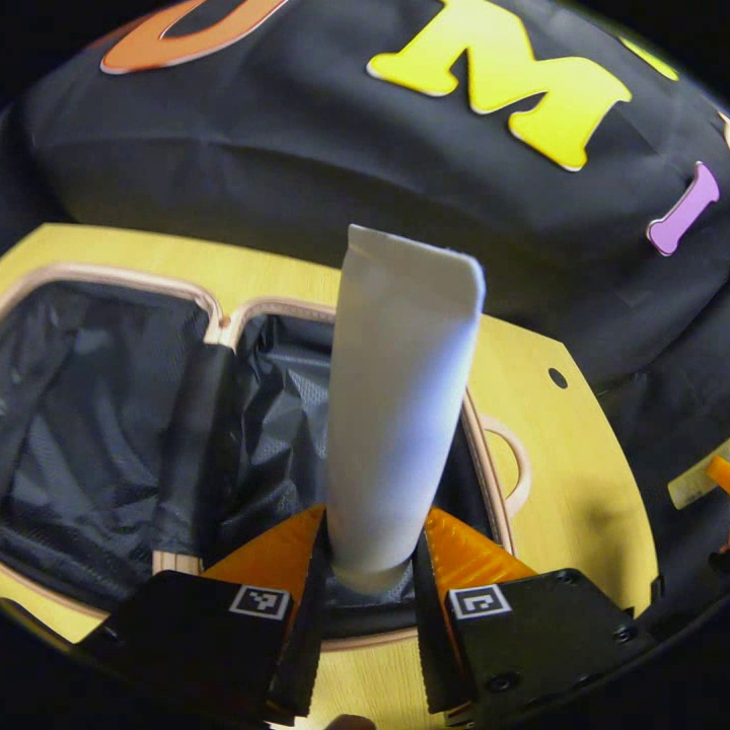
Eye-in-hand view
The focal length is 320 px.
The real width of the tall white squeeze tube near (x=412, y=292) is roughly 1.3 inches.
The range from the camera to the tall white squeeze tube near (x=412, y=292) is 2.4 inches.
